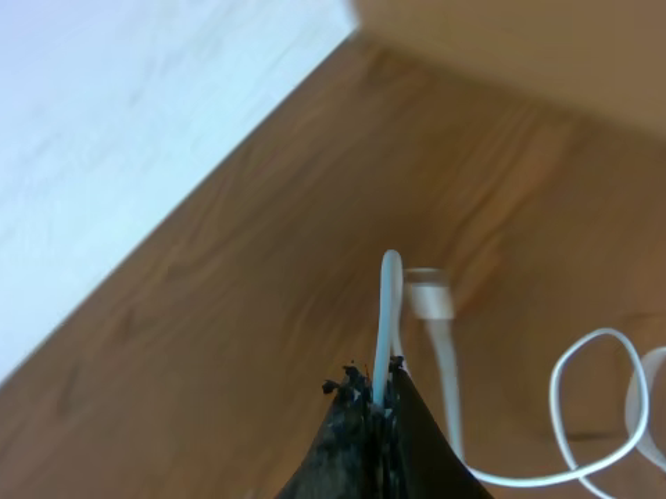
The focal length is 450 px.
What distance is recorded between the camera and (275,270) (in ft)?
1.52

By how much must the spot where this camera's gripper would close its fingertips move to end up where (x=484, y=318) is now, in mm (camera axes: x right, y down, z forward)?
(121, 23, 273)

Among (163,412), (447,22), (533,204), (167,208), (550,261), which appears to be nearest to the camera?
(550,261)

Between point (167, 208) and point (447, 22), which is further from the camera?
point (167, 208)

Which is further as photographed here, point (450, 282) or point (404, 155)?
point (404, 155)

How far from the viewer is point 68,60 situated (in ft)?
1.33

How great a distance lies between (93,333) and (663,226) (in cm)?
56.6

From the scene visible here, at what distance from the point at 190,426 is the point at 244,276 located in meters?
0.15

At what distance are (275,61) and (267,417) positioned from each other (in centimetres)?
40.4

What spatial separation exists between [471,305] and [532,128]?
20.1cm

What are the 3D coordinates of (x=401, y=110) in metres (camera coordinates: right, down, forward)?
(0.080, -0.161, 0.513)

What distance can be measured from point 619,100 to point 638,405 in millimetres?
269

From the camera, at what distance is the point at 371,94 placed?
0.54m

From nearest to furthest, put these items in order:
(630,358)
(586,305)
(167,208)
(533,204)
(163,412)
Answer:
1. (630,358)
2. (586,305)
3. (533,204)
4. (163,412)
5. (167,208)

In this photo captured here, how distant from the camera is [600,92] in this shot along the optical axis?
0.40 m

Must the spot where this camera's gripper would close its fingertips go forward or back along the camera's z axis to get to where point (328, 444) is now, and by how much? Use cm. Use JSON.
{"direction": "back", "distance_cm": 2.5}

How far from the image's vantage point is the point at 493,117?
46.5 cm

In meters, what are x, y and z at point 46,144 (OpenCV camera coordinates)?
(-0.263, -0.096, 0.429)

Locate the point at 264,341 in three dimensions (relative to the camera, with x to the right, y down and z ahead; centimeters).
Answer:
(-6.4, 8.7, 42.9)

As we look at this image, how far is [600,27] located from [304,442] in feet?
1.38

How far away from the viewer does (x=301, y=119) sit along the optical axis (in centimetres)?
56.1

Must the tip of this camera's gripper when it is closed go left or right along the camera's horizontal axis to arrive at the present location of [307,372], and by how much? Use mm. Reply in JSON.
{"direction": "left", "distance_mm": 28}

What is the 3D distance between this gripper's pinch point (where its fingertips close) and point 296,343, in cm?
32.9

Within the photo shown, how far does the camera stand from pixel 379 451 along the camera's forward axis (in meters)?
0.07

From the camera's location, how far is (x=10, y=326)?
49.3 centimetres

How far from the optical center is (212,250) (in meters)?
0.51

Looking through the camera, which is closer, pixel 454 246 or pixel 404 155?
pixel 454 246
